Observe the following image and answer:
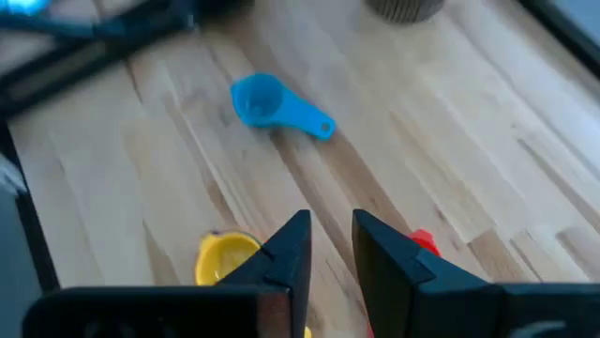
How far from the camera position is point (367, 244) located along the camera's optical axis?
0.282 ft

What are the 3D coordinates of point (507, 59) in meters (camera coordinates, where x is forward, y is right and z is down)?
(0.414, 0.279, -0.153)

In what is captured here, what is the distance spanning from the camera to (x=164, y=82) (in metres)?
0.444

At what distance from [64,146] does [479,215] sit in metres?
0.564

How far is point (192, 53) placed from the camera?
45.5 centimetres

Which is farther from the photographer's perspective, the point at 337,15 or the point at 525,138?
the point at 337,15

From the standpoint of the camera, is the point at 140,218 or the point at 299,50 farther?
the point at 299,50

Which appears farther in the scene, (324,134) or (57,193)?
(57,193)

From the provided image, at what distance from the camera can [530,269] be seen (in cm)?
34.2

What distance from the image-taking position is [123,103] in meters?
0.439

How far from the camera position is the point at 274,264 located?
0.213 ft

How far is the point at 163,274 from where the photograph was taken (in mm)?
369

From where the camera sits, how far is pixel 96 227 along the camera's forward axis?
391 millimetres

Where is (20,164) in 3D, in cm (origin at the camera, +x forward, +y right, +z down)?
(42.3, -40.3, -0.8)

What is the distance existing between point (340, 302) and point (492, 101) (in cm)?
32.4

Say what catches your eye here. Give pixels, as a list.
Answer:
- red-pink cup (423, 241)

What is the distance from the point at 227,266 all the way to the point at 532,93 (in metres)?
0.446

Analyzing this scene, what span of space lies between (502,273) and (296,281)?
0.374 m
